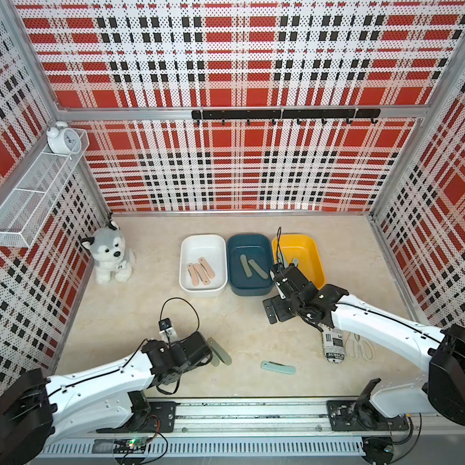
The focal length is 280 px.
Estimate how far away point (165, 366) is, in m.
0.575
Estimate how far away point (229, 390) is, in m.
0.796
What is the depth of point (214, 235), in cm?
108.0
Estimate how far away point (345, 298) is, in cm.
58.0
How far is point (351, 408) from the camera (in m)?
0.755
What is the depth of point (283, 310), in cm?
75.9
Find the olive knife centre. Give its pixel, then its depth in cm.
(243, 259), 107.6 cm
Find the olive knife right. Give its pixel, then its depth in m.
(264, 274), 1.032 m
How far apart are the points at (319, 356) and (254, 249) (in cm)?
42.9
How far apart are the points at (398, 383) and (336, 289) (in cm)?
22.4
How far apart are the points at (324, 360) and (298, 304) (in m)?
0.290
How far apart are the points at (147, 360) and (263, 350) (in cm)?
40.9
